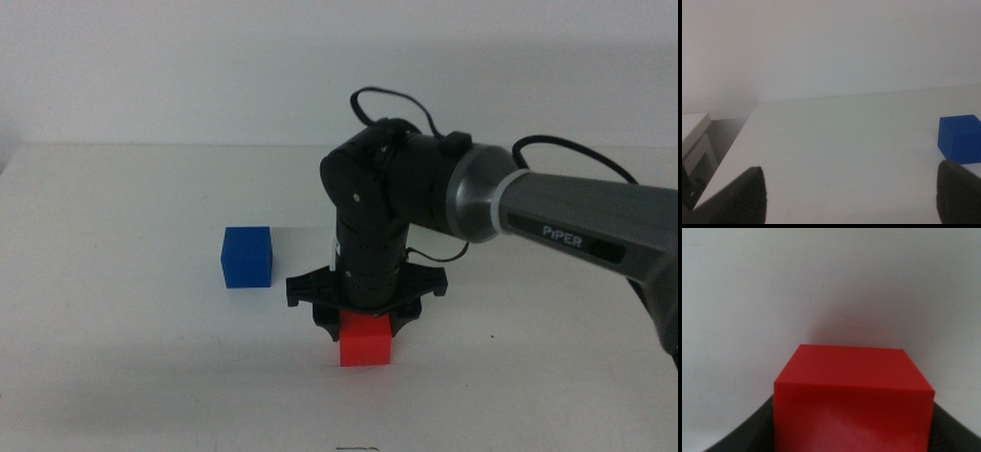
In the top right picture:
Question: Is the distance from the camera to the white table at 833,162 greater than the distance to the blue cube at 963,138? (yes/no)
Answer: Yes.

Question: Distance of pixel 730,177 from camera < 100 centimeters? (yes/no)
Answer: Yes.

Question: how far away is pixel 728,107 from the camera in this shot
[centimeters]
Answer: 69.2 centimeters from the camera.

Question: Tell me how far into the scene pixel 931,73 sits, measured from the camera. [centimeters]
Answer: Maybe 62.9 centimeters.

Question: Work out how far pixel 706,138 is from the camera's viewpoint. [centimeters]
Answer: About 65.5 centimeters from the camera.

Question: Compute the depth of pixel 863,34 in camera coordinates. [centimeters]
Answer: Roughly 59.4 centimeters.

